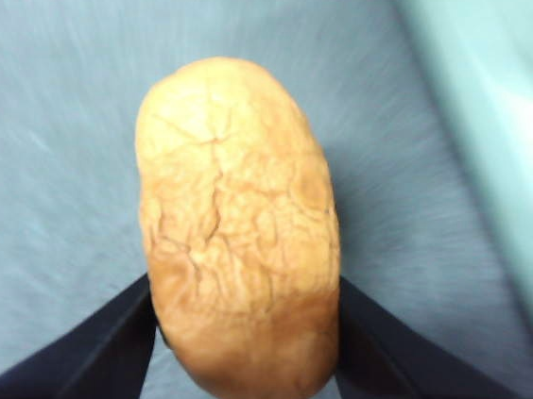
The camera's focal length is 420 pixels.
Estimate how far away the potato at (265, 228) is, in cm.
10.4
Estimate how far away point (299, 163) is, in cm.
10.5
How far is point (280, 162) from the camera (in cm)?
10.2
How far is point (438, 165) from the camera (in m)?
0.185
